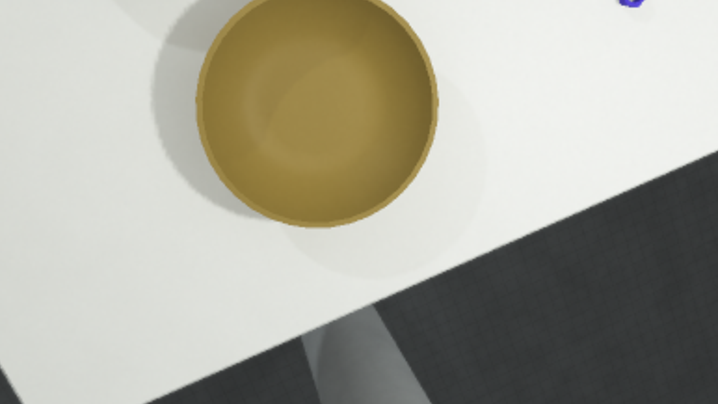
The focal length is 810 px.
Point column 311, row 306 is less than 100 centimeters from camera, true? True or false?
true
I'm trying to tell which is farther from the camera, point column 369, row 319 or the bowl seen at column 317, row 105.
point column 369, row 319
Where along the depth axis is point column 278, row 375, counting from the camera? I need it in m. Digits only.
1.198
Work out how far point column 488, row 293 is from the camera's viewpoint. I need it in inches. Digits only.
48.5
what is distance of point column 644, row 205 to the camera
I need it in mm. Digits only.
1249
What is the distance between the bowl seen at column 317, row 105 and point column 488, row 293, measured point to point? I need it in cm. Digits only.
86.8
